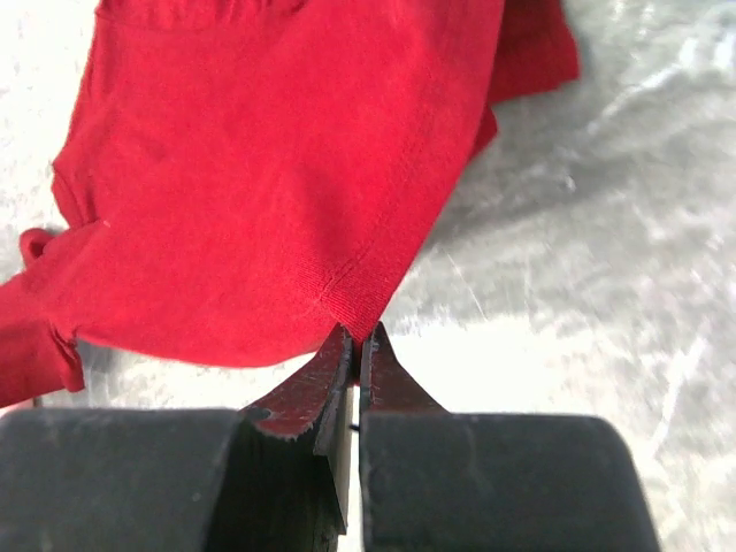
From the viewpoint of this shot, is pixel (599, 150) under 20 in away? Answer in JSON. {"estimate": true}
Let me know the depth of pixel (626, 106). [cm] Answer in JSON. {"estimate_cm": 24}
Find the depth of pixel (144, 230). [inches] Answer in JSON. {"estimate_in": 15}
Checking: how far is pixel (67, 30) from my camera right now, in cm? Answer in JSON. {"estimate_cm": 43}
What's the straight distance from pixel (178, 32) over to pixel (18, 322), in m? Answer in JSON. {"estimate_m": 0.32}
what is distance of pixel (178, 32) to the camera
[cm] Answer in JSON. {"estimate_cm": 37}
